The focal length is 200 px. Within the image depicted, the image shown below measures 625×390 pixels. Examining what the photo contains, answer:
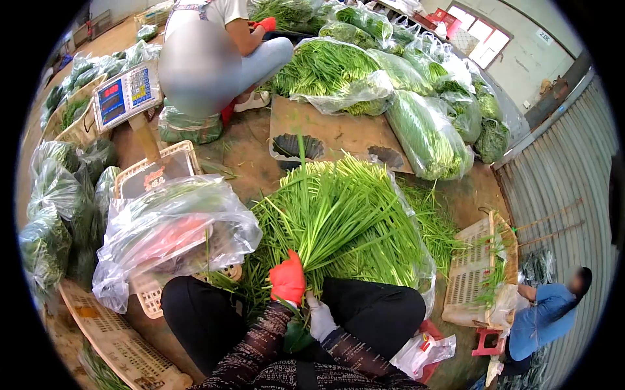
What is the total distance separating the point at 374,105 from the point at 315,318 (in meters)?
1.01

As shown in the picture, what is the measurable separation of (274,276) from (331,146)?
2.128ft

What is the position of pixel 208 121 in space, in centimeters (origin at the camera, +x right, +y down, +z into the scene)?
(-51.4, -36.5, 77.2)

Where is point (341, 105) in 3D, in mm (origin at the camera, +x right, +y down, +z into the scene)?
(110, -469, 911)

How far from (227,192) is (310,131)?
0.57 meters

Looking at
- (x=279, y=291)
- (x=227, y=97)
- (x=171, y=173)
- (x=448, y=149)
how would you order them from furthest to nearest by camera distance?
(x=448, y=149), (x=227, y=97), (x=171, y=173), (x=279, y=291)

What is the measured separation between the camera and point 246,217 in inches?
15.97

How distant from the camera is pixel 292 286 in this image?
415 mm

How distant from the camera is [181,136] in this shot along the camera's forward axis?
2.511 ft

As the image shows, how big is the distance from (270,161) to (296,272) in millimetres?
600

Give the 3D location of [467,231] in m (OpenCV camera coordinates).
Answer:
(0.896, 0.191, 0.949)

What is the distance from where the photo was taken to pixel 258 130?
96.8 centimetres

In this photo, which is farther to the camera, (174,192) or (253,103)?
(253,103)

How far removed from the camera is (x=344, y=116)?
3.263 feet

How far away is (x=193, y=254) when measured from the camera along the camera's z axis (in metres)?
0.46

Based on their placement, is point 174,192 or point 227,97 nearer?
point 174,192

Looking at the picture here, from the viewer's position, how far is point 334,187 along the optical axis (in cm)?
67.3

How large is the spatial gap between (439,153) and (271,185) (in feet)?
2.67

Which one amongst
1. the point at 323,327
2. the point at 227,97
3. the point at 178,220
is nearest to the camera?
the point at 178,220

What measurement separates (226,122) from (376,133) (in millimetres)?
810

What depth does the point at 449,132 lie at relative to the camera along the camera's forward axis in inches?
34.56

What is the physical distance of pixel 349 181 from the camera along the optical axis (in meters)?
0.69
